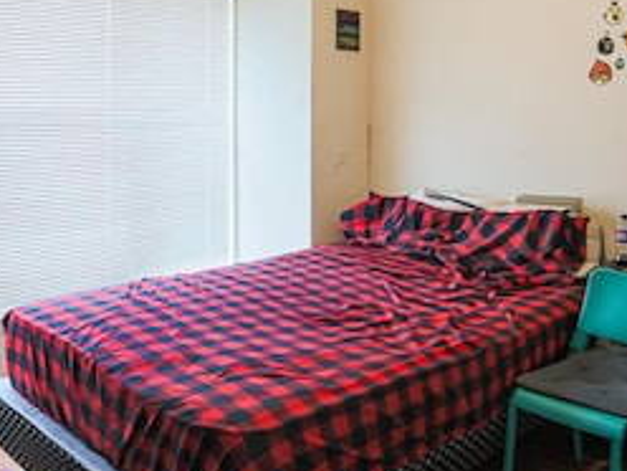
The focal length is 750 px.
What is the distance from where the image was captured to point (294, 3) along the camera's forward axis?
160 inches

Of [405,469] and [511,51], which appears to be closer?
[405,469]

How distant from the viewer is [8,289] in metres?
3.90

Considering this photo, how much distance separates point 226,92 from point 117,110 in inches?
27.2

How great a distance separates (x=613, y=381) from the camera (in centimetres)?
254

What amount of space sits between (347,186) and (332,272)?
925mm

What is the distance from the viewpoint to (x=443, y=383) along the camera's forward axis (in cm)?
247

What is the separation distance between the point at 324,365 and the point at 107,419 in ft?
2.13

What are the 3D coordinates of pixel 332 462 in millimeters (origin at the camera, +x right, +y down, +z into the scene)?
(68, 598, 2167)

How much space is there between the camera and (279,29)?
4.18 m

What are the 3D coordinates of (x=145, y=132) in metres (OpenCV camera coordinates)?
(-0.89, -0.58, 4.23)

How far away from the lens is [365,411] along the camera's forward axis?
7.42 feet

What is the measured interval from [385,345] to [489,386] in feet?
1.27

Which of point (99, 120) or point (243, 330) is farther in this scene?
point (99, 120)

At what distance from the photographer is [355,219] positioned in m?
4.15

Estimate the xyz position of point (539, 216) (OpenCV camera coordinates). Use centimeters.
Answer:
(106, -9, 342)

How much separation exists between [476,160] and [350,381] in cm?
193

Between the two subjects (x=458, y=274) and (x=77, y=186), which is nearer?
(x=458, y=274)

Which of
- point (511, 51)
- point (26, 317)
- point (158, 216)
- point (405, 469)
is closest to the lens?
point (405, 469)

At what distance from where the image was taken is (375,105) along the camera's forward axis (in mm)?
4379

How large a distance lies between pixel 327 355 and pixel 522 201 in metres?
1.61

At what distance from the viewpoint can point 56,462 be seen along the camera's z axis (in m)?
2.62

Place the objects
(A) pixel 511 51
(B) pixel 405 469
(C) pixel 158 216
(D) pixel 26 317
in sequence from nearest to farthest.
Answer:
(B) pixel 405 469
(D) pixel 26 317
(A) pixel 511 51
(C) pixel 158 216
